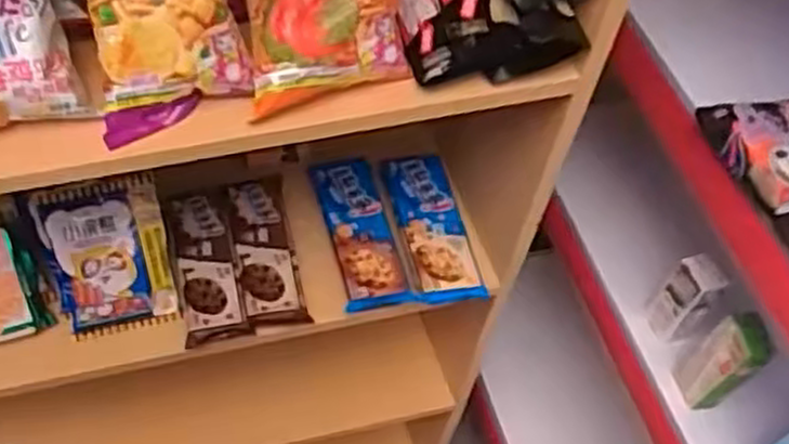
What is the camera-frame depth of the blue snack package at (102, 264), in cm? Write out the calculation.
Edge pixels: (89, 182), (119, 326)
Actual size across the line of sight ≈ 16.5 cm
Size in the image = √((119 − 89)² + (326 − 182)²) = 147 px
Focal length ≈ 830 px
Distance = focal length × actual size / size in the image = 830 × 16.5 / 147 = 93.2 cm
